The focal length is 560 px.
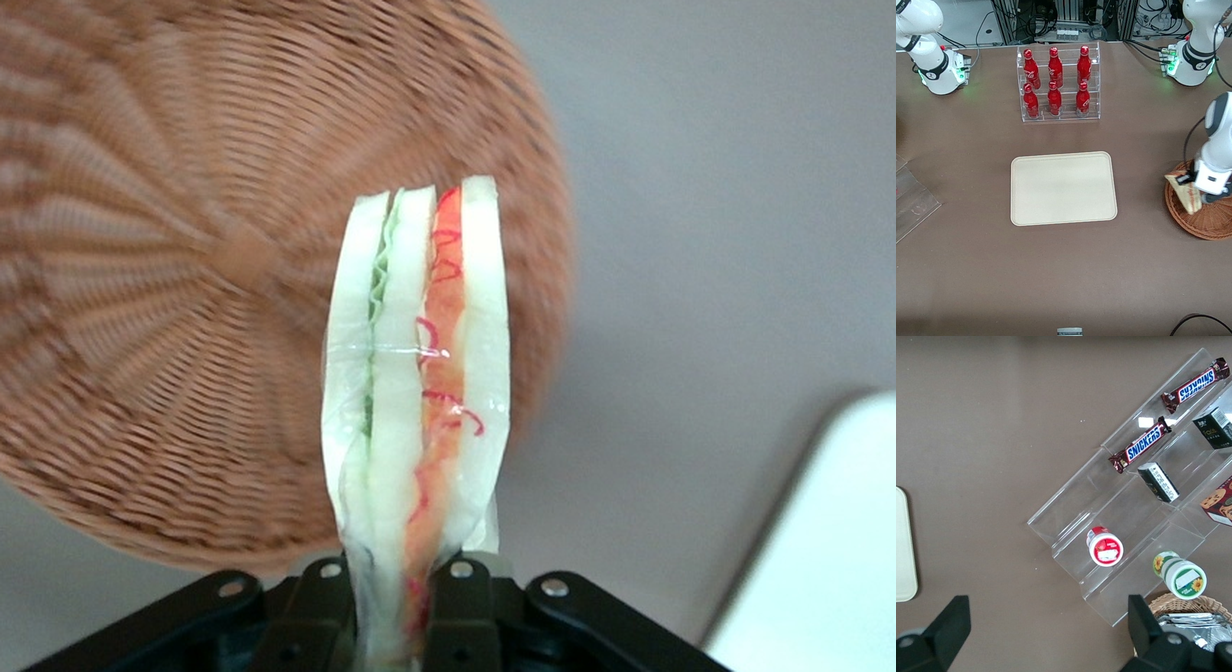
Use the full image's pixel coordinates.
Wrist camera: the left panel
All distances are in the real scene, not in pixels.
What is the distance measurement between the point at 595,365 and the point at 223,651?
0.23m

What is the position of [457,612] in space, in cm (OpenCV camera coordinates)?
(0.2, 5.0, 9.9)

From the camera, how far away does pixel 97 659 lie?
0.09 metres

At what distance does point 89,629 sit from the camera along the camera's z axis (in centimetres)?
33.6

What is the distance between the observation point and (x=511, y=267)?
0.24 meters

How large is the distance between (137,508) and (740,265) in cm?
32.2

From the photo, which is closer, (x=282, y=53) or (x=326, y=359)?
(x=326, y=359)

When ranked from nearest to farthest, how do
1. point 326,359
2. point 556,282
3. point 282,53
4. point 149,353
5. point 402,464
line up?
1. point 402,464
2. point 326,359
3. point 556,282
4. point 282,53
5. point 149,353

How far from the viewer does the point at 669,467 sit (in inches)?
12.07

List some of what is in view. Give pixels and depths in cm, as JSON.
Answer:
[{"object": "tray", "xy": [842, 570], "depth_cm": 31.7}, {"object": "basket", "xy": [161, 281], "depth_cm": 27.9}]

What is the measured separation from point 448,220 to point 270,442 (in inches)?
7.02

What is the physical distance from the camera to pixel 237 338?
28.3 cm

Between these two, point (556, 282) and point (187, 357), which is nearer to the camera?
point (556, 282)

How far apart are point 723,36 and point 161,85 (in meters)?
0.26

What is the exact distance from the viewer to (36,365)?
276mm

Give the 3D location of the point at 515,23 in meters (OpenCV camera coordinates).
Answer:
(0.031, -0.145, 0.262)

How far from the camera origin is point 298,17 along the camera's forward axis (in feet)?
0.81

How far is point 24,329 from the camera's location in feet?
0.90
